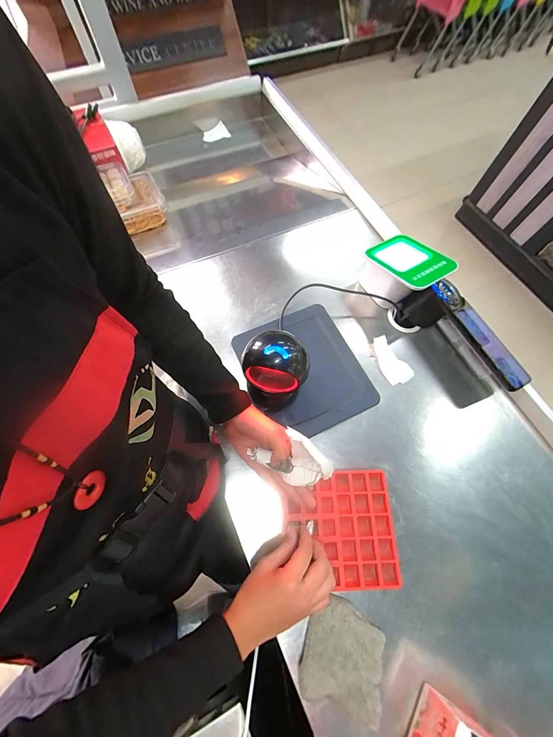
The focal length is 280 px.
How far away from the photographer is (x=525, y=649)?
0.376 metres

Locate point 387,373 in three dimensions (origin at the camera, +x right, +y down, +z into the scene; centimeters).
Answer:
(20.3, 1.0, 51.6)

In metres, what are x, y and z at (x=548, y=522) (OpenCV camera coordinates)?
(0.416, 0.235, 0.430)

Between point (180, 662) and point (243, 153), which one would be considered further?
point (243, 153)

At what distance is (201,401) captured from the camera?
396 mm

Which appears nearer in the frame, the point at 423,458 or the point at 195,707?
the point at 195,707

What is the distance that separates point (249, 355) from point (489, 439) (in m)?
0.438

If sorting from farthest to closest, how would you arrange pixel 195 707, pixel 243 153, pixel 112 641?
pixel 243 153 → pixel 112 641 → pixel 195 707

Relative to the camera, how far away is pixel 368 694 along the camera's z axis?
0.343 meters

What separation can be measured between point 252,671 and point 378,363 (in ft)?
1.604

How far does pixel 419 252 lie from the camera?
0.533 meters

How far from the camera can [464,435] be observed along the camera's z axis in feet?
1.591

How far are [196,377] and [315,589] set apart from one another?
0.953 ft

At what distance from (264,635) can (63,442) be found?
0.306m

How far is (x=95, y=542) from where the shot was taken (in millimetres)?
263

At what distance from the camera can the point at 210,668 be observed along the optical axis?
278mm

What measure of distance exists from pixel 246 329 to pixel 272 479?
11.24 inches

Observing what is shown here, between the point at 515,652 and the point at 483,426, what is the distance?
303mm

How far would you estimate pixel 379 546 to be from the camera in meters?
0.391

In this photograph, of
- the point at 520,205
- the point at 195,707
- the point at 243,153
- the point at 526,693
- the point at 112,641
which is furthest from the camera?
the point at 520,205

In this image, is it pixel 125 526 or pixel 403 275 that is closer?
pixel 125 526

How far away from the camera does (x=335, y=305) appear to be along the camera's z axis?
0.580 metres

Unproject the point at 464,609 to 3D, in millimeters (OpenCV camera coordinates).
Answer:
(259, 332, 388)
